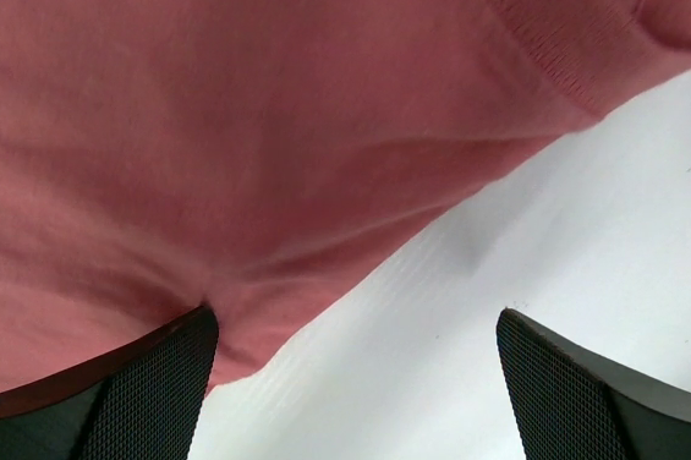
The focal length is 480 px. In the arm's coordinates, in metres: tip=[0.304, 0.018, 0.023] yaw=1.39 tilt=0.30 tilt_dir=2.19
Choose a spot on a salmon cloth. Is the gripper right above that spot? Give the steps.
Salmon cloth: pixel (214, 110)
Spot straight below the gripper: (349, 299)
Error right in the image ≈ -0.032 m
Error up in the image ≈ 0.064 m
Image right, in the arm's axes = (cos(yaw), sin(yaw)) = (cos(1.39), sin(1.39)) = (0.180, 0.984)
Image up, in the arm's axes = (-sin(yaw), cos(yaw)) = (-0.984, 0.180)
Move = error right × image right + error up × image up = -0.032 × (0.180, 0.984) + 0.064 × (-0.984, 0.180) = (-0.069, -0.020) m
Goal = tip + move = (0.304, 0.018) + (-0.069, -0.020) = (0.235, -0.002) m
Length of the move = √((-0.069)² + (-0.020)²) = 0.072 m
Lined up (within 0.02 m)? 0.072 ≥ 0.02, so no
